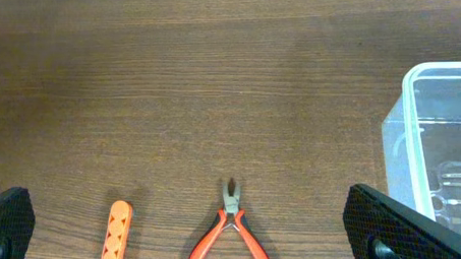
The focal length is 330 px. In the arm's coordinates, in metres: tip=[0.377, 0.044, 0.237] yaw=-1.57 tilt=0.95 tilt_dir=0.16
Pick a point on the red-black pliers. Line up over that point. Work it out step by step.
Red-black pliers: pixel (232, 199)
Going straight down, the gripper lands at: (244, 240)
Gap right in the image ≈ -0.009 m
Gap up in the image ≈ 0.037 m
Image right, in the arm's axes = (cos(yaw), sin(yaw)) = (cos(-1.57), sin(-1.57)) = (0.001, -1.000)
Image up, in the arm's axes = (-sin(yaw), cos(yaw)) = (1.000, 0.001)
Move = gap right * image right + gap up * image up = -0.009 * (0.001, -1.000) + 0.037 * (1.000, 0.001) = (0.037, 0.009) m
New position = tip + move = (0.377, 0.044) + (0.037, 0.009) = (0.414, 0.053) m
Distance to move = sqrt(0.037^2 + 0.009^2) = 0.038 m
Already lined up (within 0.02 m)? 0.038 >= 0.02, so no
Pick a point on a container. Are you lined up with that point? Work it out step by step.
Container: pixel (449, 126)
Going straight down, the gripper lands at: (244, 240)
Gap right in the image ≈ 0.202 m
Gap up in the image ≈ 0.099 m
Image right, in the arm's axes = (cos(yaw), sin(yaw)) = (cos(-1.57), sin(-1.57)) = (0.001, -1.000)
Image up, in the arm's axes = (-sin(yaw), cos(yaw)) = (1.000, 0.001)
Move = gap right * image right + gap up * image up = 0.202 * (0.001, -1.000) + 0.099 * (1.000, 0.001) = (0.099, -0.202) m
New position = tip + move = (0.377, 0.044) + (0.099, -0.202) = (0.476, -0.158) m
Distance to move = sqrt(0.099^2 + (-0.202)^2) = 0.225 m
Lined up (within 0.02 m)? 0.225 >= 0.02, so no
